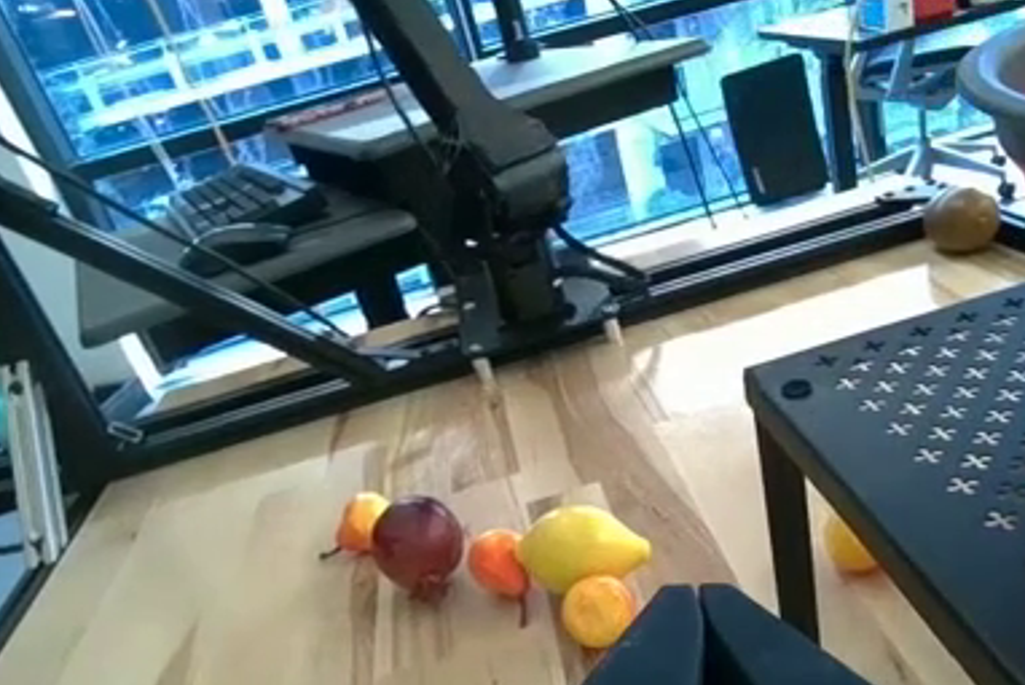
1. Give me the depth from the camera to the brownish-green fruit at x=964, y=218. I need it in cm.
66.7
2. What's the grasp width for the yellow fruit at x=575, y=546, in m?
0.034
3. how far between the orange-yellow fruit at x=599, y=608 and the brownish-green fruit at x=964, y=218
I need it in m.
0.468
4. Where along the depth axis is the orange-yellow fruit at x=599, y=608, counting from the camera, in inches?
15.1
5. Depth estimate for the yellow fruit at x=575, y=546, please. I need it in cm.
40.4
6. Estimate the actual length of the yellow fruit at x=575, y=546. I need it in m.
0.052
